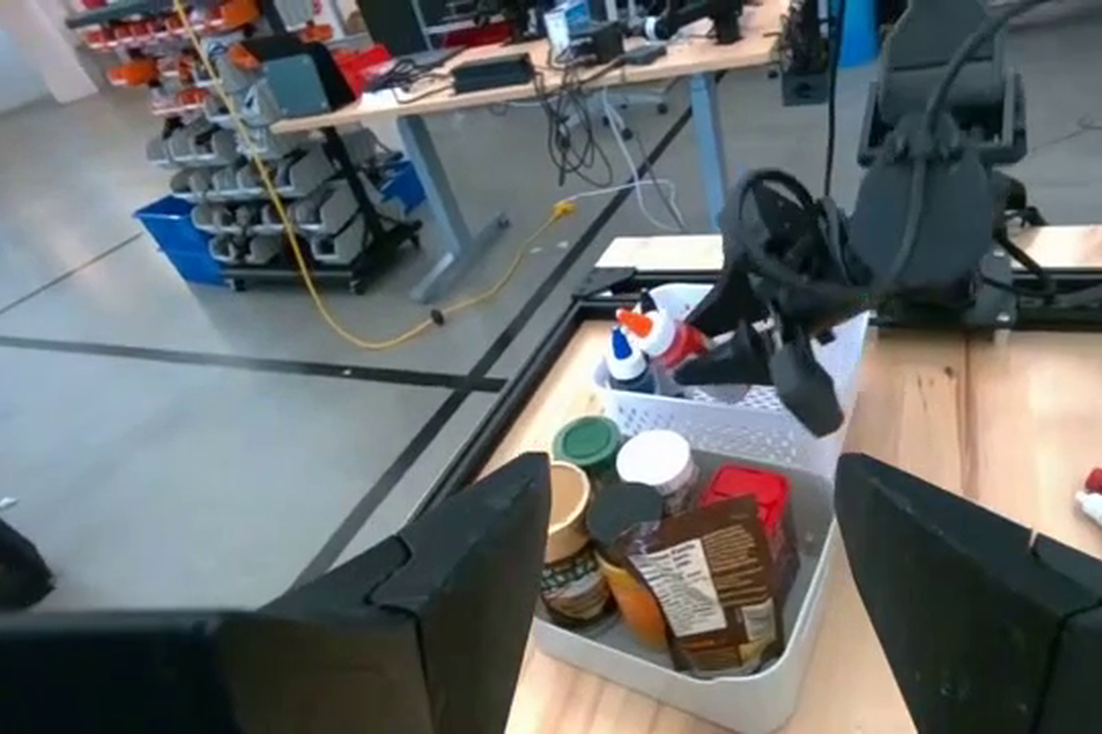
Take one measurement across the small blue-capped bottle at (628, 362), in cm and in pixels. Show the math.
Physical span ~ 4.3 cm
Edge pixels: (625, 336), (633, 390)
Span in pixels = sqrt((633 - 625)**2 + (390 - 336)**2) = 55 px
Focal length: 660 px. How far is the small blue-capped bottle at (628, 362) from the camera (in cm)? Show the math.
Depth = focal length * physical span / span in pixels = 660 * 4.3 / 55 = 51.6 cm
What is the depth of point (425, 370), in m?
2.349
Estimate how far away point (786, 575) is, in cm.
38.0
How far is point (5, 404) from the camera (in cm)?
280.4
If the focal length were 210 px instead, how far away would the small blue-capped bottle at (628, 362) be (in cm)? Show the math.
Depth = focal length * physical span / span in pixels = 210 * 4.3 / 55 = 16.4 cm
